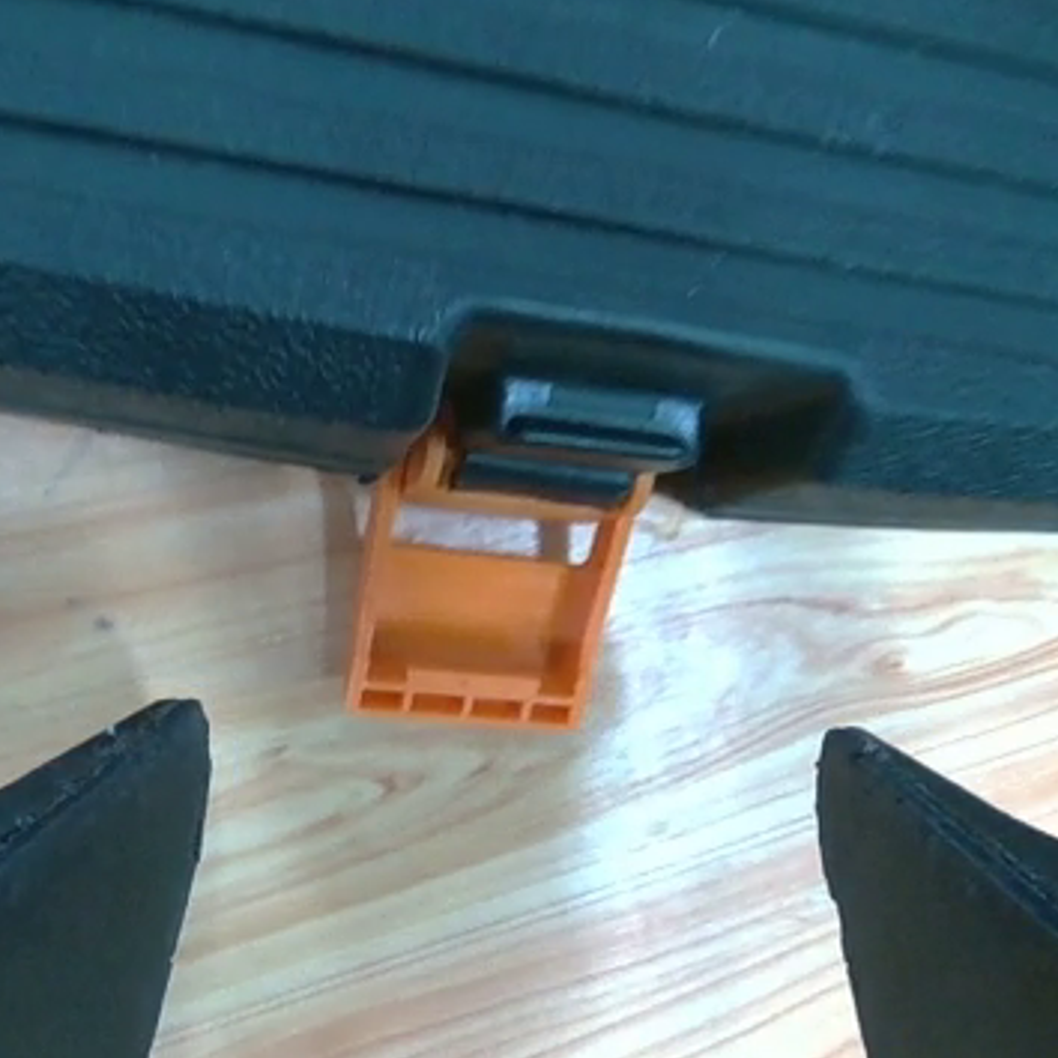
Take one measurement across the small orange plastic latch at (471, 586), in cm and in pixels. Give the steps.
Physical size: about 3.8 cm
Edge pixels: (362, 563), (604, 616)
Size in pixels = sqrt((604 - 362)^2 + (616 - 563)^2) = 248 px
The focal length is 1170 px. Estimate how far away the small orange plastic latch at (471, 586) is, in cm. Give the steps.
Depth = focal length * physical size / size in pixels = 1170 * 3.8 / 248 = 17.9 cm
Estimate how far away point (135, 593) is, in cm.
16.8
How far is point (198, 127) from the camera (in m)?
0.10
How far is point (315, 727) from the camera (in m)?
0.18
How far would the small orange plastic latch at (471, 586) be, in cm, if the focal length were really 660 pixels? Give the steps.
Depth = focal length * physical size / size in pixels = 660 * 3.8 / 248 = 10.1 cm
